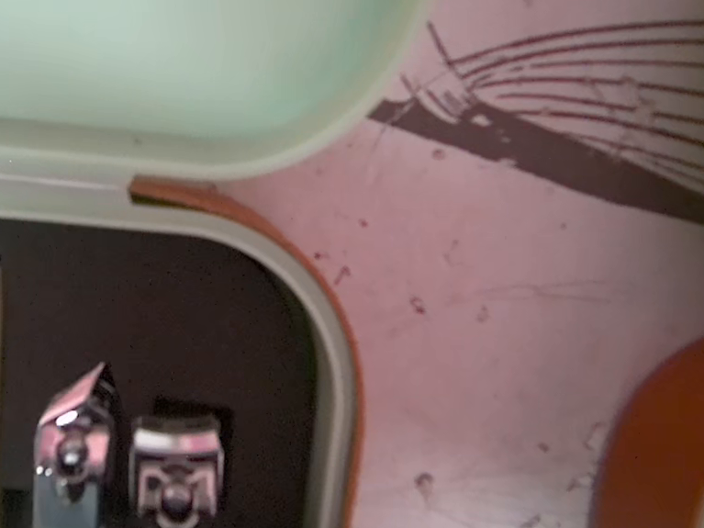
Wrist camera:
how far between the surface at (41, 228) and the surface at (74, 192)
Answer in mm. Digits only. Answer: 8
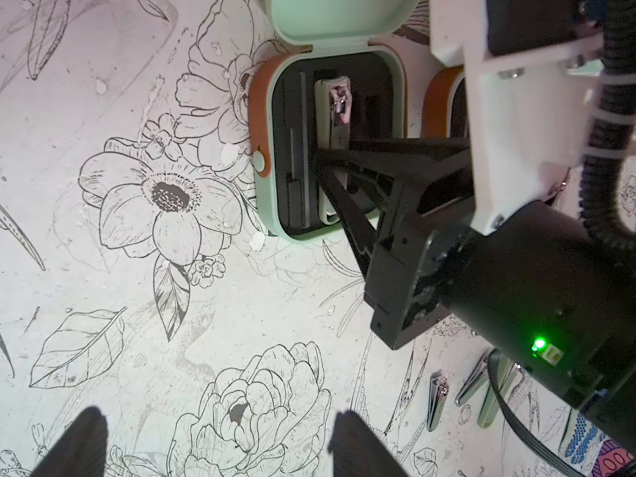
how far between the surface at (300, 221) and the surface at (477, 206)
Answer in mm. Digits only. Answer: 115
